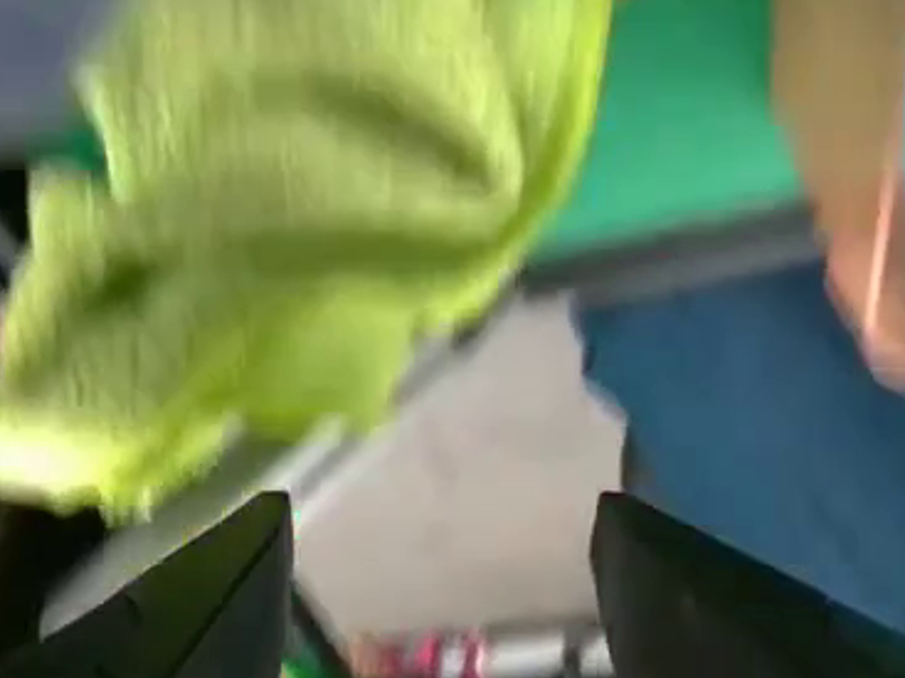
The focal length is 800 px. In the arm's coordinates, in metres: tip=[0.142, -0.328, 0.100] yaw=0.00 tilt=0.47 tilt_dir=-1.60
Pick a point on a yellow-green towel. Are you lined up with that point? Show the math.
Yellow-green towel: at (289, 181)
Spot straight below the gripper: (400, 149)
Gap right in the image ≈ -0.018 m
Gap up in the image ≈ 0.030 m (measured in the arm's xy plane; from this camera angle, the point appears below the landing spot)
Image right, in the arm's axes = (cos(yaw), sin(yaw)) = (cos(0.00), sin(0.00)) = (1.000, 0.000)
Image up, in the arm's axes = (-sin(yaw), cos(yaw)) = (0.000, 1.000)
Move = gap right × image right + gap up × image up = -0.018 × (1.000, 0.000) + 0.030 × (0.000, 1.000) = (-0.018, 0.030) m
New position = tip + move = (0.142, -0.328) + (-0.018, 0.030) = (0.124, -0.298) m
Distance to move = √((-0.018)² + 0.030²) = 0.035 m
Lined up (within 0.02 m)? 0.035 ≥ 0.02, so no
